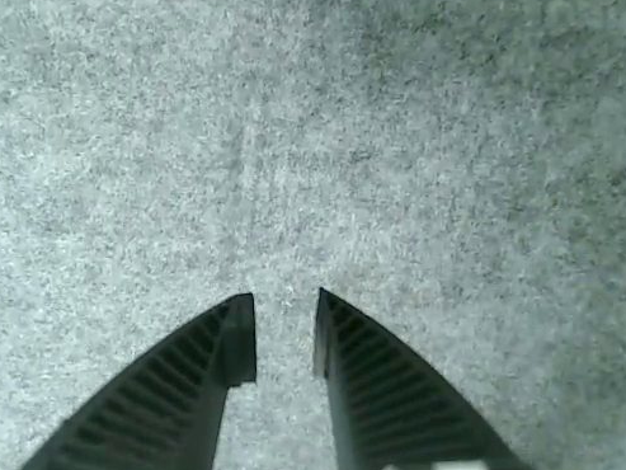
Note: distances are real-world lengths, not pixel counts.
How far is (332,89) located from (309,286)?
73mm

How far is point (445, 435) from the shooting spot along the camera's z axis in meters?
0.090

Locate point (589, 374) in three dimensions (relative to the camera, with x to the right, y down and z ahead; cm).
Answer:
(11.0, 5.5, 23.7)

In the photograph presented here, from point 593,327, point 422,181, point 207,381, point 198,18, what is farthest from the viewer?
point 593,327

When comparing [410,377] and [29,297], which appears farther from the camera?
[29,297]

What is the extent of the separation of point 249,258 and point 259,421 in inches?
2.88

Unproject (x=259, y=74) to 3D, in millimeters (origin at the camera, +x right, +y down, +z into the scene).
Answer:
(-17, -53, 186)

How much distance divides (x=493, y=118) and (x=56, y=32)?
146 millimetres

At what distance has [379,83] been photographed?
18.9 centimetres

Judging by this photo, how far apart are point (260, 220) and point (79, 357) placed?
0.302 ft

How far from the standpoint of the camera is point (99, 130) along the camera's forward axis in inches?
7.48

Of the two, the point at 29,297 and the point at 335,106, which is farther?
the point at 29,297

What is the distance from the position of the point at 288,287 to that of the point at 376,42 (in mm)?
92

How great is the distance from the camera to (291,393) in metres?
0.233

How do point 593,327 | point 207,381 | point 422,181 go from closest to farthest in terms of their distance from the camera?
1. point 207,381
2. point 422,181
3. point 593,327

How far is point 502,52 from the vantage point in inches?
7.40

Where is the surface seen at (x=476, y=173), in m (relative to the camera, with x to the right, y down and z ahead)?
(0.057, -0.022, 0.203)

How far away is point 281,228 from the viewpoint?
0.676 ft

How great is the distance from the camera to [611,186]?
20.7cm

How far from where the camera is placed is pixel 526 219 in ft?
0.691

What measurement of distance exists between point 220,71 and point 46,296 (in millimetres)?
107

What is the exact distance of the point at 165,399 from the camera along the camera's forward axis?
9.6 centimetres

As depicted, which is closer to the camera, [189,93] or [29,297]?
[189,93]
